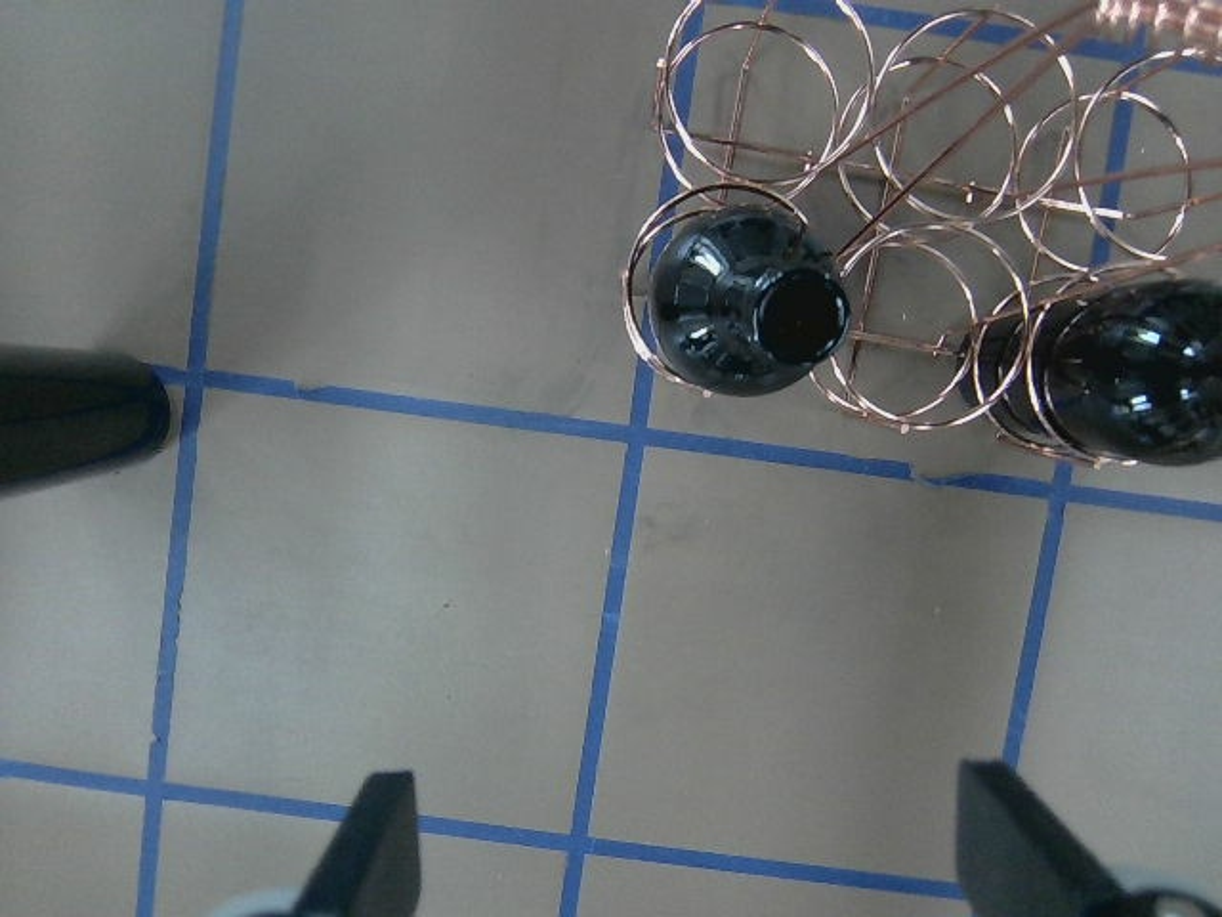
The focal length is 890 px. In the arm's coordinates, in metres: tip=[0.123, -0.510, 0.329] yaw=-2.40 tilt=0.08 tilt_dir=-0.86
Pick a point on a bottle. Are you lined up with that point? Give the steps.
Bottle: pixel (749, 304)
Going straight down, the gripper lands at: (637, 541)
Error right in the image ≈ 0.026 m
Error up in the image ≈ 0.095 m
Image right, in the arm's axes = (cos(yaw), sin(yaw)) = (cos(-2.40), sin(-2.40)) = (-0.737, -0.675)
Image up, in the arm's axes = (-sin(yaw), cos(yaw)) = (0.675, -0.737)
Move = error right × image right + error up × image up = 0.026 × (-0.737, -0.675) + 0.095 × (0.675, -0.737) = (0.045, -0.088) m
New position = tip + move = (0.123, -0.510) + (0.045, -0.088) = (0.168, -0.598) m
Distance to move = √(0.045² + (-0.088)²) = 0.099 m
Lined up (within 0.02 m)? 0.099 ≥ 0.02, so no
